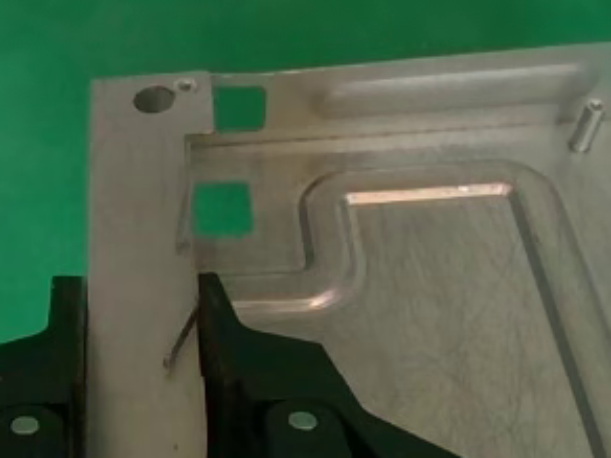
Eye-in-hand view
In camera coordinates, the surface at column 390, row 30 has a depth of 278 millimetres.
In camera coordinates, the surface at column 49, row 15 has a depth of 287 millimetres.
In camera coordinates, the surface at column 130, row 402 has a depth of 145 millimetres.
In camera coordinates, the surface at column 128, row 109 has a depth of 188 millimetres.
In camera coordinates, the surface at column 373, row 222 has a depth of 206 millimetres.
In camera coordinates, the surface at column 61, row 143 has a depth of 273 millimetres.
